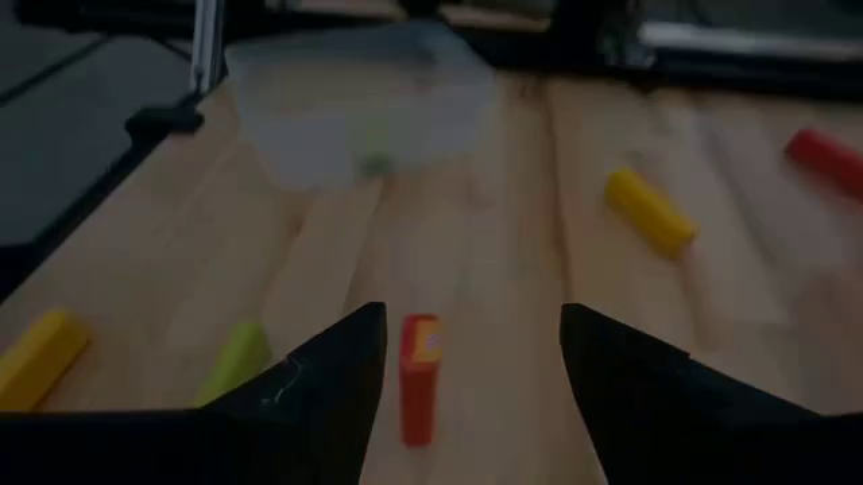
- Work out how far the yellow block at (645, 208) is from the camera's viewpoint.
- 30.7 cm
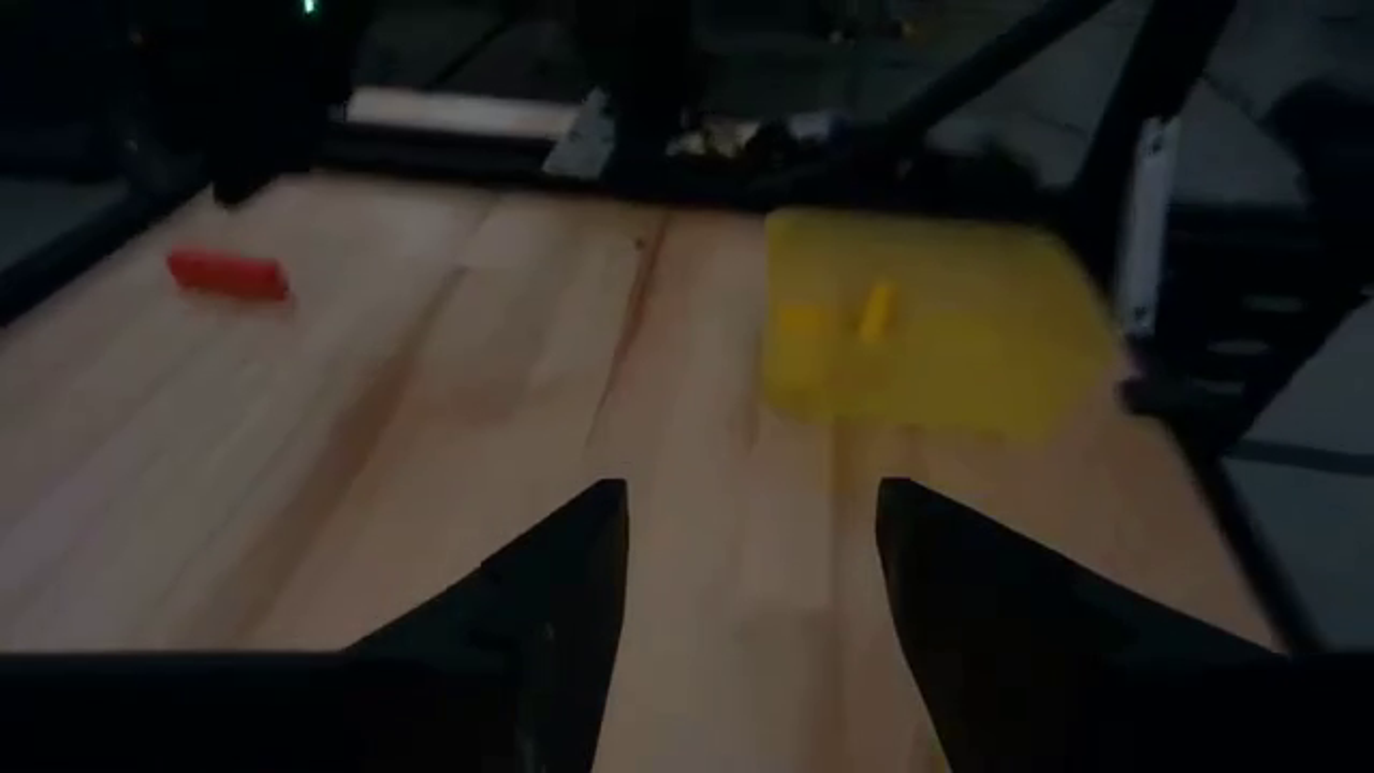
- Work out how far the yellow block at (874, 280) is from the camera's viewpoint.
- 45.9 cm
